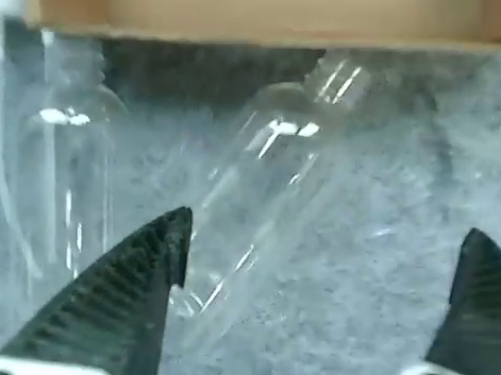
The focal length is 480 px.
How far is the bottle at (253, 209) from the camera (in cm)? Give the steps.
Actual size ≈ 13.2 cm
Edge pixels: (181, 350), (335, 53)
Size in the image = √((335 - 181)² + (350 - 53)²) = 335 px
Depth = focal length · actual size / size in the image = 480 · 13.2 / 335 = 18.9 cm
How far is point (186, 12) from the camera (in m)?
0.18
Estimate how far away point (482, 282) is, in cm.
10.3
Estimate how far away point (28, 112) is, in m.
0.20
